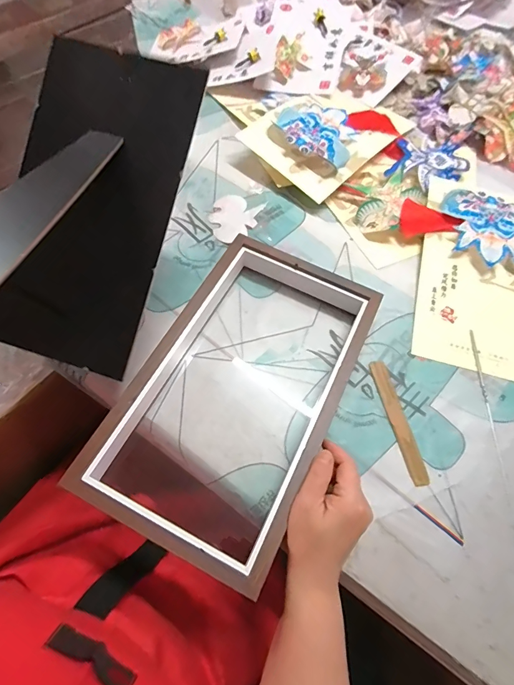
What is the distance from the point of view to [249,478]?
400 mm

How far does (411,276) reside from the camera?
536 millimetres

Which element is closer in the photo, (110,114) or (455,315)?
(110,114)

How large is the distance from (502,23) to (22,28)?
1.097 metres

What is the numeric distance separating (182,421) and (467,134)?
0.716 m

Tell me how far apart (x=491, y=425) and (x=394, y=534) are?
0.583 feet

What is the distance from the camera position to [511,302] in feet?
1.726

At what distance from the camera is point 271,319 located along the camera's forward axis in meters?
0.493

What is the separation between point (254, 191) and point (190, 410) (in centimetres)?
36.7

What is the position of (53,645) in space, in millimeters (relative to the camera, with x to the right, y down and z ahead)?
(-137, 204, 257)

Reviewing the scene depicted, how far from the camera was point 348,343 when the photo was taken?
438mm

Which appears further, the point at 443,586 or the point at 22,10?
the point at 22,10

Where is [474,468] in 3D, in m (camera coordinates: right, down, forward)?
(0.240, 0.139, 0.419)

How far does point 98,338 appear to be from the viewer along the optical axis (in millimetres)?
385

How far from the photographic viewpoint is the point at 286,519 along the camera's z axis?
0.338 m

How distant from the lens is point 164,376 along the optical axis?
434 mm

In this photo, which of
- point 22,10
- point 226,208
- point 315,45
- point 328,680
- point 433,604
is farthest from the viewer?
point 315,45

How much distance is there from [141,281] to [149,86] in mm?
194

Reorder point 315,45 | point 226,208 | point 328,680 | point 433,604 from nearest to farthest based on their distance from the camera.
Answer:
point 328,680
point 433,604
point 226,208
point 315,45

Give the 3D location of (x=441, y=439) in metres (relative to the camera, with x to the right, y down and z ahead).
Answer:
(0.209, 0.110, 0.430)

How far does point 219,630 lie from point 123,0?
0.781 meters

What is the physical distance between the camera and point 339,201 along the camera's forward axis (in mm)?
607

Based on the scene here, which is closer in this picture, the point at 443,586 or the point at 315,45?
the point at 443,586
